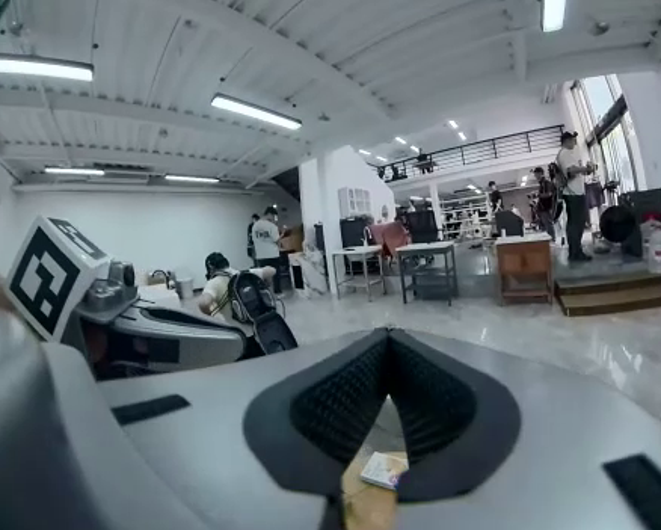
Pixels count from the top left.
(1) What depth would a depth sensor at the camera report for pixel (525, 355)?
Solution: 1.35 m.
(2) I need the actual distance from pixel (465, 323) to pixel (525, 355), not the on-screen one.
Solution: 0.84 m.
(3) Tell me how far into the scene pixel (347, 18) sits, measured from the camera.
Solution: 1.29 m.
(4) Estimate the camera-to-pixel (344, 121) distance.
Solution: 3.48 m.
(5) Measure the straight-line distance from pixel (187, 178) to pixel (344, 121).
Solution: 4.06 m.
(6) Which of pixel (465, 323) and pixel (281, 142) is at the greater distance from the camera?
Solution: Pixel (281, 142).
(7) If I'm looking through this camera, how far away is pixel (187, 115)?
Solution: 2.77 m.
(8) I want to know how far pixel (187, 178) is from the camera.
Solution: 5.05 m.
